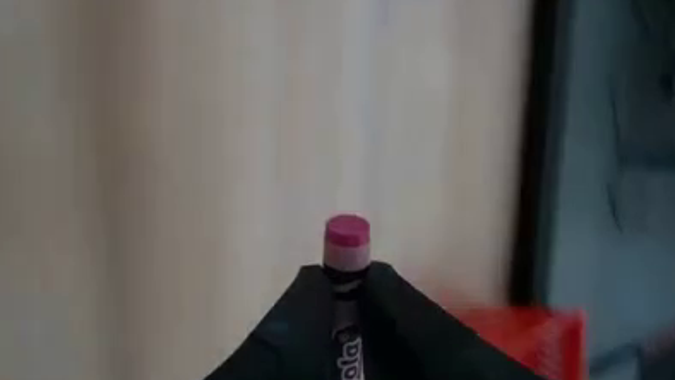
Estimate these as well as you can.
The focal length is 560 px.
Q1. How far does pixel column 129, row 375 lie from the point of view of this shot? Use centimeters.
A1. 19.9 centimeters.

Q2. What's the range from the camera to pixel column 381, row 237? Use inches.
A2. Looks like 11.3 inches.

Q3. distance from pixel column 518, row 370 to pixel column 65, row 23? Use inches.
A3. I'd say 6.6 inches.

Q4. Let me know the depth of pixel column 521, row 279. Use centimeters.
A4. 38.6 centimeters or so.

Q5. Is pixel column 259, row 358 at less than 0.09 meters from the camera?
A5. yep

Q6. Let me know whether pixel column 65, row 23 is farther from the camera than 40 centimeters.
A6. nope

